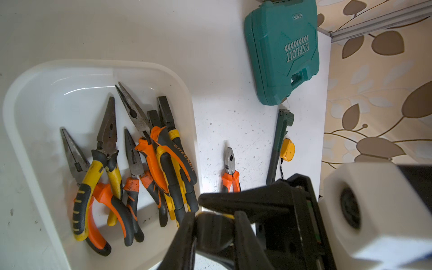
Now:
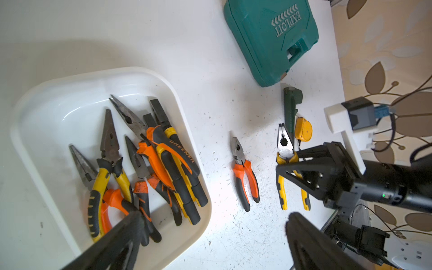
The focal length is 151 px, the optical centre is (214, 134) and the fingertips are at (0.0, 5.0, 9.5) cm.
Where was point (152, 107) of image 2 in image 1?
[159, 104]
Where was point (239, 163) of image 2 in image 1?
[229, 172]
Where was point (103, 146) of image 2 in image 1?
[102, 136]
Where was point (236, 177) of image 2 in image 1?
[224, 185]
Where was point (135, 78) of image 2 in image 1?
[150, 73]
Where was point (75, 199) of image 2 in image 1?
[60, 189]
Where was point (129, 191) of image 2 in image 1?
[119, 188]
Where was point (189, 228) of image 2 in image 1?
[174, 231]
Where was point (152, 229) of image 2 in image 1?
[137, 229]
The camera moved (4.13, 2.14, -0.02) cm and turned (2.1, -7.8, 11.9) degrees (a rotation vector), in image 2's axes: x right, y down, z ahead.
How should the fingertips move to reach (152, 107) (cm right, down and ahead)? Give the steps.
Match in image 1: (159, 104)
Lens distortion: small
With the camera's turn undone = (159, 104) rotated by (-2.1, 7.8, -11.9) degrees = (177, 120)
Shift in x = 177 − 152 = 25 px
Pixels from centre = 177 − 214 = -37 px
Depth = (focal length × move right − pixels from centre × move ahead) / shift = (151 × 4.13 − (-37) × (-0.02)) / 25 = (623.63 − 0.74) / 25 = 622.89 / 25 = 24.9 cm
Right of the camera ≈ -10.3 cm
Down from the camera ≈ -4.1 cm
Offset = (right, down, depth) − fingertips = (-10.3, -4.1, 24.9) − (0.0, 5.0, 9.5) = (-10.3, -9.1, 15.4) cm
Between the fingers? no
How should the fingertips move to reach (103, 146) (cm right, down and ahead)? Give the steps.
Match in image 1: (102, 136)
Lens distortion: small
With the camera's turn undone = (102, 136) rotated by (-2.1, 7.8, -11.9) degrees = (134, 160)
Shift in x = 134 − 103 = 31 px
Pixels from centre = 134 − 214 = -80 px
Depth = (focal length × move right − pixels from centre × move ahead) / shift = (151 × 4.13 − (-80) × (-0.02)) / 31 = (623.63 − 1.6) / 31 = 622.03 / 31 = 20.1 cm
Right of the camera = (x − centre x) × depth / focal length = (103 − 214) × 20.1 / 151 = -14.8 cm
Down from the camera = (y − centre y) × depth / focal length = (146 − 134) × 20.1 / 151 = 1.6 cm
Offset = (right, down, depth) − fingertips = (-14.8, 1.6, 20.1) − (0.0, 5.0, 9.5) = (-14.8, -3.4, 10.6) cm
Between the fingers? no
